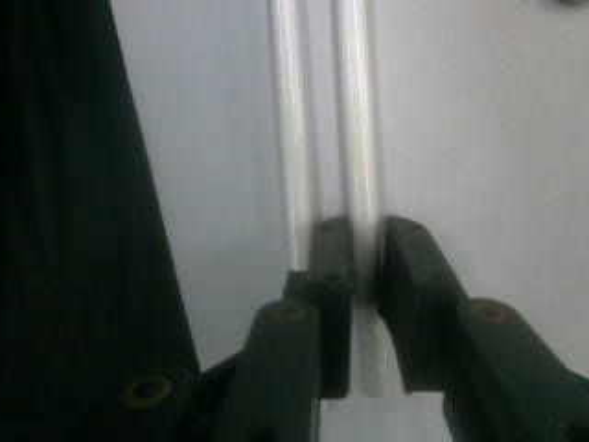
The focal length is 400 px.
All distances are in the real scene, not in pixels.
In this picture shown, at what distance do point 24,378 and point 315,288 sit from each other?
156 mm

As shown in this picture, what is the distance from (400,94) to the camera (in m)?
0.101

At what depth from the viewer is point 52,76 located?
0.143 meters

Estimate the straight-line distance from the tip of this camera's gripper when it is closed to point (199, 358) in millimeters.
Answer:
57

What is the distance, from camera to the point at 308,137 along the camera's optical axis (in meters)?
0.104

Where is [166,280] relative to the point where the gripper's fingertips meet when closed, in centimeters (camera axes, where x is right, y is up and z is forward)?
(-6.4, -1.5, 3.5)

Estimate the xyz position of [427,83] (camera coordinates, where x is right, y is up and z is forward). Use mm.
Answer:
(34, 35, 99)

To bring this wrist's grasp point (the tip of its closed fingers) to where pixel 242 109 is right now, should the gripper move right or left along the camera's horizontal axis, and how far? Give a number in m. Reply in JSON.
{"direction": "left", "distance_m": 0.032}

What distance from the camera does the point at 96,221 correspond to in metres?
0.150

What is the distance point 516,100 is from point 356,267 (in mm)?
60

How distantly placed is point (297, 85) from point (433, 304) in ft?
0.209

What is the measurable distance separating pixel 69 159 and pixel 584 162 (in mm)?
163

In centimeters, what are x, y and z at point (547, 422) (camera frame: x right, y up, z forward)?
(2.9, -2.3, 4.3)

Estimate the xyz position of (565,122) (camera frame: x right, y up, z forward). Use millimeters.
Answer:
(71, 26, 98)

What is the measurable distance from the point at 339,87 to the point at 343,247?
0.146 feet

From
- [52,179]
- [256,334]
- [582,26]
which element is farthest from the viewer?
[52,179]

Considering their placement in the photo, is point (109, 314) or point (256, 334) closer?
point (256, 334)

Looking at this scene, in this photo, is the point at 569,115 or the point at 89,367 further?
the point at 89,367

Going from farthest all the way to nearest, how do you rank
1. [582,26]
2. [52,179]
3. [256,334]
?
[52,179], [582,26], [256,334]

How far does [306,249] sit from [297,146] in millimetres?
27

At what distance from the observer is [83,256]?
0.154 meters

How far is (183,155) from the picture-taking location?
10.8 centimetres

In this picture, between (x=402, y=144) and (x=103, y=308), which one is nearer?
(x=402, y=144)

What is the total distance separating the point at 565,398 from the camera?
4.6 centimetres

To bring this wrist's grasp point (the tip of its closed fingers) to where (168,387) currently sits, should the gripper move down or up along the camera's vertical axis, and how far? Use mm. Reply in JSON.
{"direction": "down", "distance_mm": 17}

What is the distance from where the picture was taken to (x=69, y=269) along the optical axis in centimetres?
15.6

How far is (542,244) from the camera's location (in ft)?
0.342
